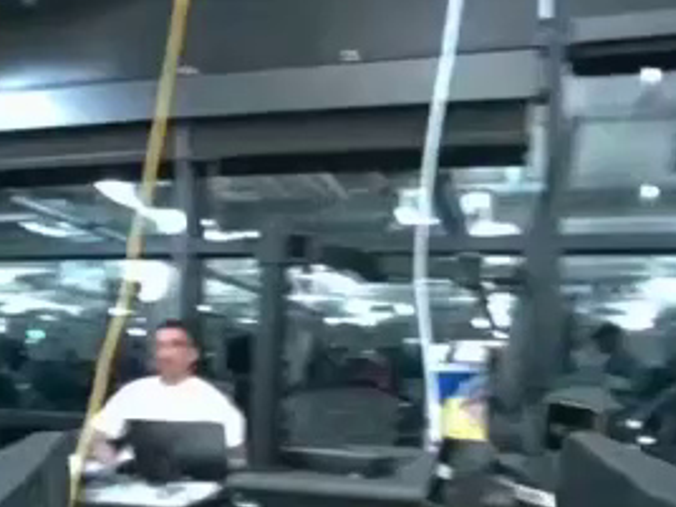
The estimated depth of the spot at pixel column 94, row 41 from the camera is 2.39 metres.
As far as I can tell, the spot at pixel column 266, row 36 is 2.28 metres from the camera.
Of the spot at pixel column 447, row 200 and the spot at pixel column 23, row 218, the more distant from the viewpoint is the spot at pixel column 23, row 218.
The spot at pixel column 59, row 298 sits 2.59 metres from the camera.
The estimated depth of the spot at pixel column 288, row 119 from the camera is 2.22 metres.
As far as I can tell, the spot at pixel column 271, row 137 is 2.22 metres from the camera.
